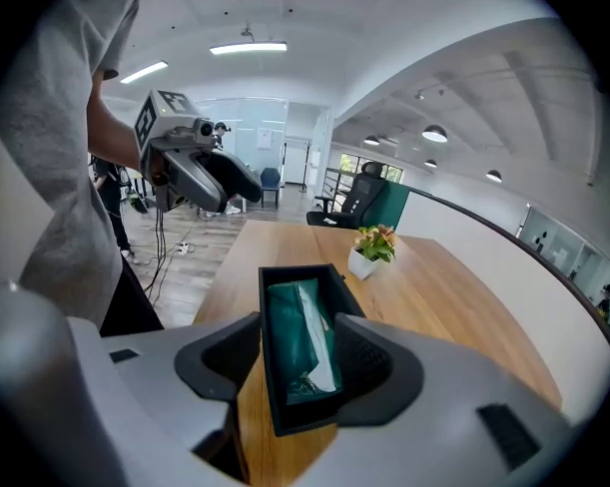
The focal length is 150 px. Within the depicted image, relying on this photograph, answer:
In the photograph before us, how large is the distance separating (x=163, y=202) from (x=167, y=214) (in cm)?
334.4

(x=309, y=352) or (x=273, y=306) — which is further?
(x=273, y=306)

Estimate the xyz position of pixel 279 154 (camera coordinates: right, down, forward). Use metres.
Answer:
(-0.601, -2.090, 3.160)

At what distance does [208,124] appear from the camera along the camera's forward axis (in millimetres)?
144

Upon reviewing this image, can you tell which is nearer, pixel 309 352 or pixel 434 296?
pixel 309 352

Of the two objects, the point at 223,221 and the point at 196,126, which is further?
the point at 223,221

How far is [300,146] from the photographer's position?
14.475ft

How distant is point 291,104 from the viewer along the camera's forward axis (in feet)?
9.215

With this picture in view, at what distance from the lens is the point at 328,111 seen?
276.1 centimetres

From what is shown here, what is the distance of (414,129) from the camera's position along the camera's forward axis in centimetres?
366.5

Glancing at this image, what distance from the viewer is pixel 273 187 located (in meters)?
3.247

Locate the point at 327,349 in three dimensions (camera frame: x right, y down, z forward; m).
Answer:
(0.025, 0.112, 0.140)

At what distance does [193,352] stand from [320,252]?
42.6 centimetres

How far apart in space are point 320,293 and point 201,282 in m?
1.359

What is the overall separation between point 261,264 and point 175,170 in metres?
0.292

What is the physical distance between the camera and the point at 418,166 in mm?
4851

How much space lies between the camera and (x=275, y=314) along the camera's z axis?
0.604 ft

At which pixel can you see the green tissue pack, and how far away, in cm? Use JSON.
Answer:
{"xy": [299, 332], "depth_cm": 15.6}
